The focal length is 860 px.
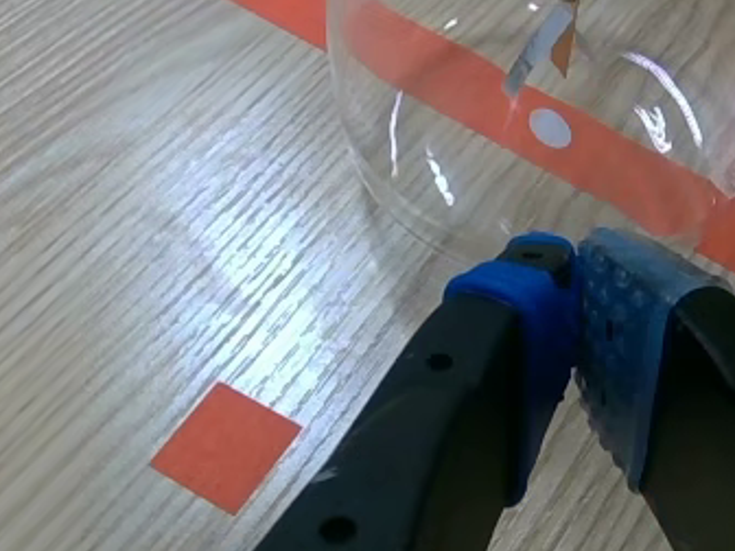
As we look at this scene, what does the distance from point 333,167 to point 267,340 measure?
1.79 inches

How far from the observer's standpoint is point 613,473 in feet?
0.519

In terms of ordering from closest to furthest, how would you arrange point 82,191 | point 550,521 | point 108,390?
1. point 550,521
2. point 108,390
3. point 82,191

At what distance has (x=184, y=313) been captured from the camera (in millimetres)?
184

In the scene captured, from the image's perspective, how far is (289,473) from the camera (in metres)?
0.165

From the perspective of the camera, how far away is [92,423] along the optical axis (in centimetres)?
17.3

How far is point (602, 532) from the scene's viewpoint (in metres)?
0.153

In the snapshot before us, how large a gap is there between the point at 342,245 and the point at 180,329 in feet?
0.122

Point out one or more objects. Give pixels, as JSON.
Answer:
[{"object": "foil leaf", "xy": [539, 51]}]

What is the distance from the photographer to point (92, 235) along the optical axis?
0.196m

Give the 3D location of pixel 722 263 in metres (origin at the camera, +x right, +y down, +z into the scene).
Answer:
(0.078, -0.002, 0.180)

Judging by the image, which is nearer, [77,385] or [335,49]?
[77,385]

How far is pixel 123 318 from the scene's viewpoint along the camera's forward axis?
0.607 feet

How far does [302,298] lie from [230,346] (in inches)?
0.68

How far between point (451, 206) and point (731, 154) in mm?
68

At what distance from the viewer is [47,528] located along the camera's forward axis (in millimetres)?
164

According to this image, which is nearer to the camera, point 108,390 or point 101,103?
point 108,390

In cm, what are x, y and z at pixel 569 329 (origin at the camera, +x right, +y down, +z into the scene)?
(3.2, 0.8, 13.3)
